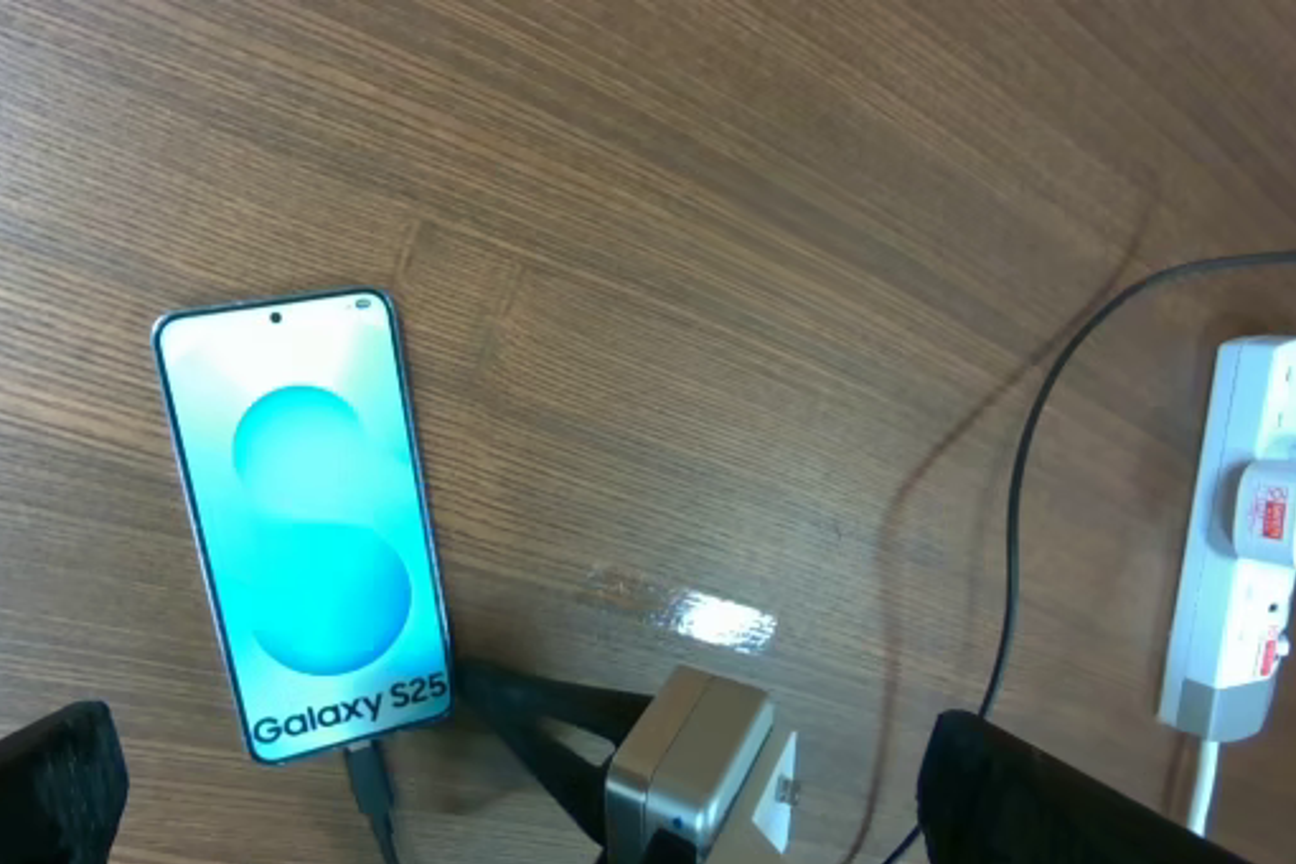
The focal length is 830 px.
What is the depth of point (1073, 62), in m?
0.343
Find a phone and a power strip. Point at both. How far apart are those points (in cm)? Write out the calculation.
Phone: pixel (278, 369), depth ~ 24.6 cm
Power strip: pixel (1274, 369), depth ~ 37.9 cm
Offset in the image plane ~ 42.1 cm
Depth offset = 37.9 - 24.6 = 13.3 cm
Total distance = sqrt(offset in the image plane**2 + depth offset**2) = sqrt(42.1**2 + 13.3**2) = 44.2 cm
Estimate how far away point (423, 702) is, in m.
0.279
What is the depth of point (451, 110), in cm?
26.0
